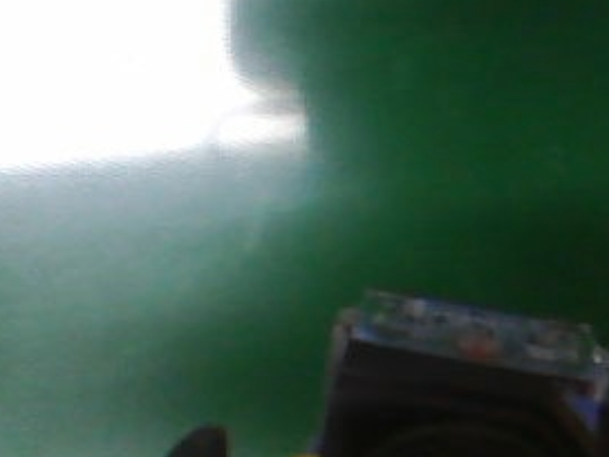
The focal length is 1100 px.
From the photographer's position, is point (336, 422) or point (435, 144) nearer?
point (336, 422)

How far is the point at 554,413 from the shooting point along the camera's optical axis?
0.377 feet

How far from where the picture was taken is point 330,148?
0.714 ft

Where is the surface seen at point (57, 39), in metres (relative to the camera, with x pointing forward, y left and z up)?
(0.216, 0.047, 0.036)

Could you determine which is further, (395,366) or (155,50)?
(155,50)

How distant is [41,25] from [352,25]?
0.059m

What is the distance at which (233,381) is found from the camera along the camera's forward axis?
22.5 cm

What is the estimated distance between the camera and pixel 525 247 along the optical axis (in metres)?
0.219

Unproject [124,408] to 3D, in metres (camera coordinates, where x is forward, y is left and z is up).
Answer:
(0.227, 0.036, -0.036)

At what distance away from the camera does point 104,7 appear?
8.45 inches

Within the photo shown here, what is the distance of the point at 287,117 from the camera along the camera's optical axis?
217 millimetres

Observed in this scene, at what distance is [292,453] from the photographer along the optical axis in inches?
4.14

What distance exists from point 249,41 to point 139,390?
0.240 ft

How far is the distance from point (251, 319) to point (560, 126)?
2.87 inches

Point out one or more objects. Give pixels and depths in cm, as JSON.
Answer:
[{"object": "green belt", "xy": [372, 144], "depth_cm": 21.7}]

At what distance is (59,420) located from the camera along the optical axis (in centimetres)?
22.8
